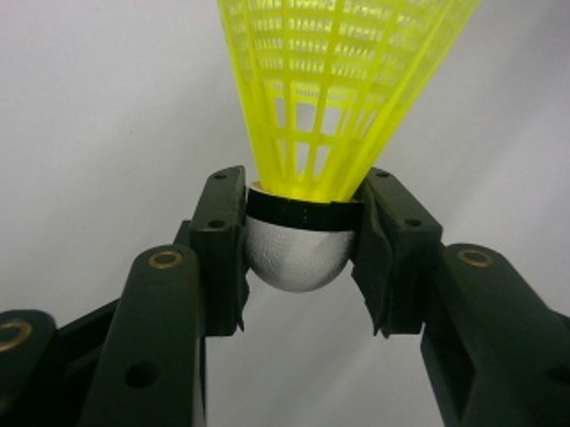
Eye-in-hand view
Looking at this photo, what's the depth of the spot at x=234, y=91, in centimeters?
The spot at x=234, y=91 sits about 17.3 centimeters away.
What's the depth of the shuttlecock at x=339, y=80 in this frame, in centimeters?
Its depth is about 8.1 centimeters.
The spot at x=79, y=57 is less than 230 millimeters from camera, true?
yes
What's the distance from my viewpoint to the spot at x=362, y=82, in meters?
It's 0.080 meters away.
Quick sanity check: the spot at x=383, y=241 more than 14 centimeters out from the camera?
no
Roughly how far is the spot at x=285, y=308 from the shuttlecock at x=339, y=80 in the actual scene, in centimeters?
10.1 centimeters
